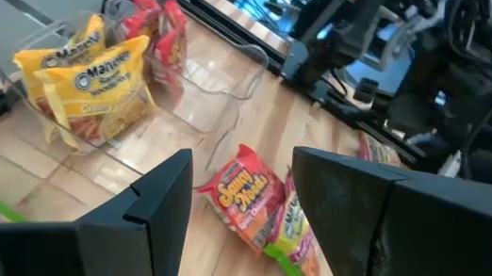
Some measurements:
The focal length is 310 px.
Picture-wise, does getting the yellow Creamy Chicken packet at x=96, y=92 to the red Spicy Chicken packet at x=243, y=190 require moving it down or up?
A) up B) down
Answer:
B)
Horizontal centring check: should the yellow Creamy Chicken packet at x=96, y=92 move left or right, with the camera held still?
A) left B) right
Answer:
B)
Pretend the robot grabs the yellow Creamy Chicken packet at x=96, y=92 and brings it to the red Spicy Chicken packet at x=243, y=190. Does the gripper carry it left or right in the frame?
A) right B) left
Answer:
A)
